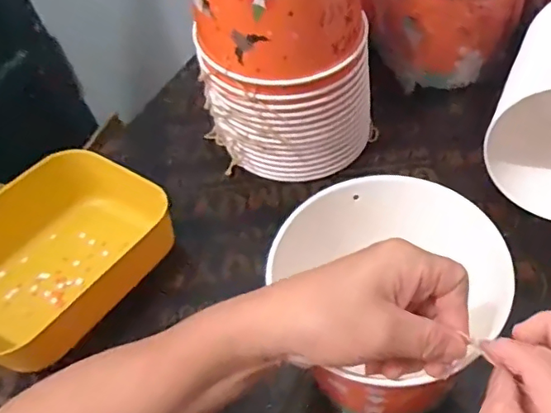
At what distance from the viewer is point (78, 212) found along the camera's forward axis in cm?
58.8

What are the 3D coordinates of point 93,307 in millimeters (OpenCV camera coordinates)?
(-144, 87, 484)

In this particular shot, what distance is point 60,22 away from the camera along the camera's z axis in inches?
53.37

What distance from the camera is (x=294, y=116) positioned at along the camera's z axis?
20.61 inches

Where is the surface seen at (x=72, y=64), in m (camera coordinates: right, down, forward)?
(-0.442, -0.319, 1.421)

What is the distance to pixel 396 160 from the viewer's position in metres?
0.591

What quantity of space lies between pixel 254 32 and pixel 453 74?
0.958ft

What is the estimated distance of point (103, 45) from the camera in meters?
1.411

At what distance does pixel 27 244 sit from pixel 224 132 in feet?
0.701

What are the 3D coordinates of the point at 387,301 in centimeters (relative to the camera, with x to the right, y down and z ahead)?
(5.8, 4.9, 26.4)

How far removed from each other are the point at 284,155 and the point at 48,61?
3.280ft

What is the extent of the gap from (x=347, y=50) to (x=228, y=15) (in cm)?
10.6

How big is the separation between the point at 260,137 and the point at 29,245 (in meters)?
0.243

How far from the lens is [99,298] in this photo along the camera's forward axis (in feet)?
1.588

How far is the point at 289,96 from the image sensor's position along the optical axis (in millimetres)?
510

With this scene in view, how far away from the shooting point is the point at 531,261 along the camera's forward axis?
1.611 ft

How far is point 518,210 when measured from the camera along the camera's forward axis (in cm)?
52.9
